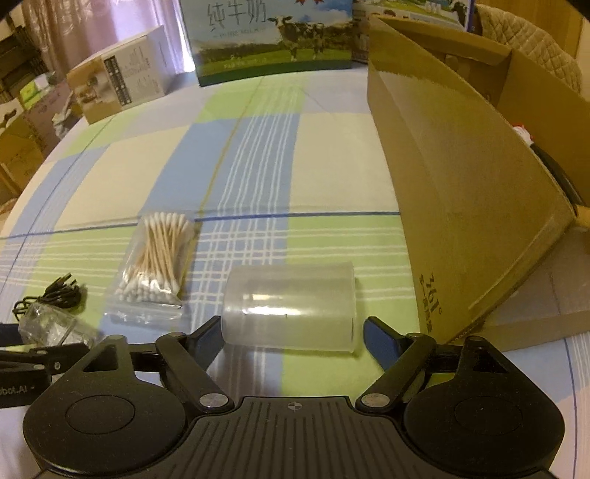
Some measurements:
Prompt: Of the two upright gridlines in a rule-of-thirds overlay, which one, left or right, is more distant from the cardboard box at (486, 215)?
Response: Left.

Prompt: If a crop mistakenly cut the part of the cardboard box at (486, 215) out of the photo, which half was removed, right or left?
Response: Right.

